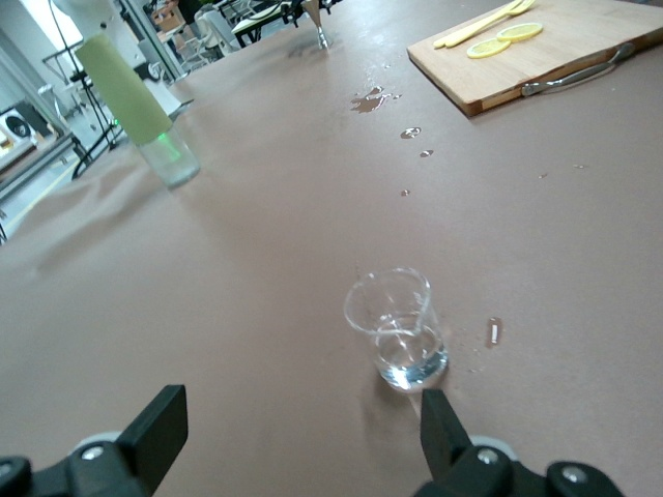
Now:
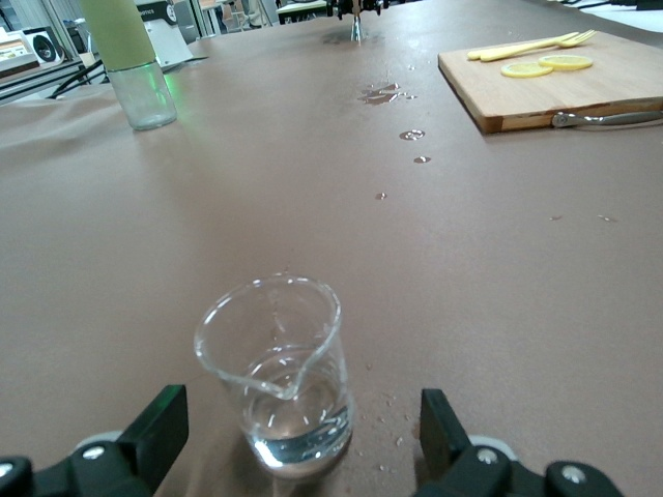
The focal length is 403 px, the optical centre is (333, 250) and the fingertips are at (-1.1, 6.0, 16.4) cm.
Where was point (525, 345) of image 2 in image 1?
[543, 272]
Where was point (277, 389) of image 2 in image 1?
[406, 332]
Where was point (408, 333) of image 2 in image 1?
[462, 287]
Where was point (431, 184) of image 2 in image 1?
[441, 173]
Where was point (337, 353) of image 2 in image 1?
[430, 309]
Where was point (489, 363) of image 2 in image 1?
[522, 291]
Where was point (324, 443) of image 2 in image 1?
[433, 366]
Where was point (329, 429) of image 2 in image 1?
[434, 356]
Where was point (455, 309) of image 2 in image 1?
[488, 262]
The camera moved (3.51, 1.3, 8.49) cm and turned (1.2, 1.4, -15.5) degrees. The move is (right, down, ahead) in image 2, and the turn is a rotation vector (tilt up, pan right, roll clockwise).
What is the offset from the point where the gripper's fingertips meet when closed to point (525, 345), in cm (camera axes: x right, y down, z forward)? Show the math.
Match in image 1: (543, 272)
Lens distortion: small, but the parallax is too slight for a reliable depth
Depth by eye ≈ 17.8 cm
Right of the camera ≈ 8.6 cm
Down from the camera ≈ 4.3 cm
Offset = (right, down, depth) − fingertips = (8.6, 4.3, 17.8) − (-1.1, 6.0, 16.4) = (9.7, -1.7, 1.4) cm
Would the fingertips close on that exact spot? no
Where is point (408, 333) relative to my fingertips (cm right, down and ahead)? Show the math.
Match in image 1: (462, 287)
Lens distortion: small
Without the rotation = (462, 287) rotated by (-1.2, -1.4, 15.5) degrees = (436, 327)
Disparity in x = 436 − 408 = 28 px
Pixels from centre = 436 − 333 = 103 px
Depth = (focal length × move right − pixels from centre × move ahead) ÷ disparity = (403 × 3.51 − 103 × 8.49) ÷ 28 = (1414.53 − 874.47) ÷ 28 = 540.06 ÷ 28 = 19.3 cm
Right of the camera = (x − centre x) × depth ÷ focal length = (408 − 333) × 19.3 ÷ 403 = 3.6 cm
Down from the camera = (y − centre y) × depth ÷ focal length = (333 − 250) × 19.3 ÷ 403 = 4.0 cm
Offset = (right, down, depth) − fingertips = (3.6, 4.0, 19.3) − (-1.1, 6.0, 16.4) = (4.7, -2.0, 2.9) cm
Would the fingertips close on that exact spot? no
